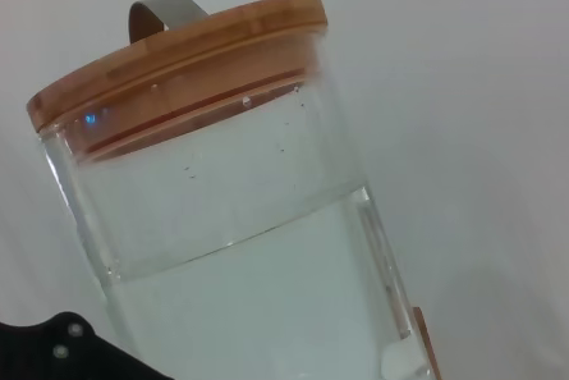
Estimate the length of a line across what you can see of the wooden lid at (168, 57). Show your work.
Real size ≈ 14.9 cm
Edges: (26, 108), (322, 2)
Size in the image = √((322 - 26)² + (108 - 2)²) = 314 px
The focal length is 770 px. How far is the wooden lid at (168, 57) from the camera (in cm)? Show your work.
Depth = focal length × real size / size in the image = 770 × 14.9 / 314 = 36.5 cm
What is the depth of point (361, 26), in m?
0.52
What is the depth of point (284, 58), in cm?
35.7
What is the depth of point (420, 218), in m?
0.54
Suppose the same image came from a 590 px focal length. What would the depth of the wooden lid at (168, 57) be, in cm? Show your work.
Depth = focal length × real size / size in the image = 590 × 14.9 / 314 = 28.0 cm
